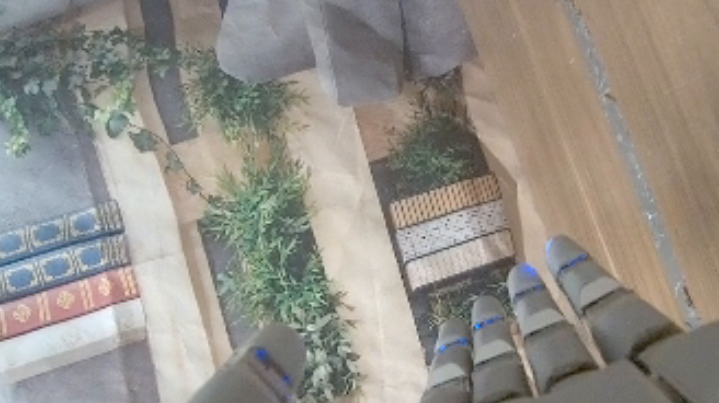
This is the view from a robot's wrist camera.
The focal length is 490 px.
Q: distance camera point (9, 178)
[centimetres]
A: 60.8 cm.
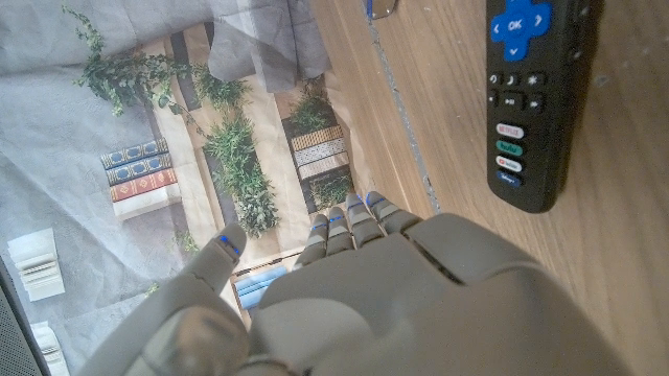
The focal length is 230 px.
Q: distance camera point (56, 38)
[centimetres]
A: 52.8 cm.
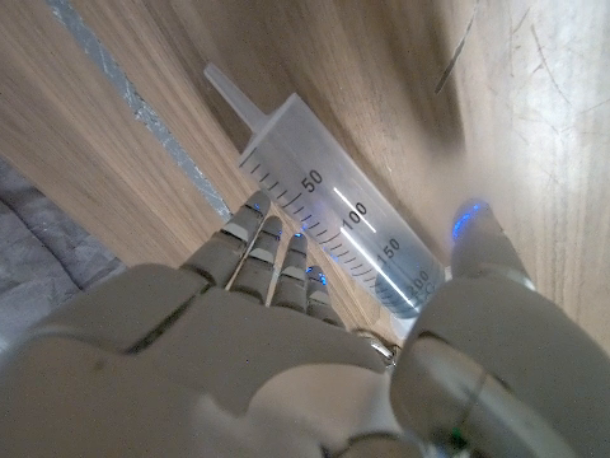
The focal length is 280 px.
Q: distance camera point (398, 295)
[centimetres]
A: 16.9 cm.
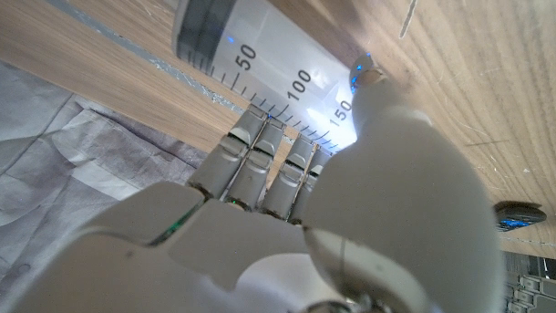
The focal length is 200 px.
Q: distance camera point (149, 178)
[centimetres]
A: 42.2 cm.
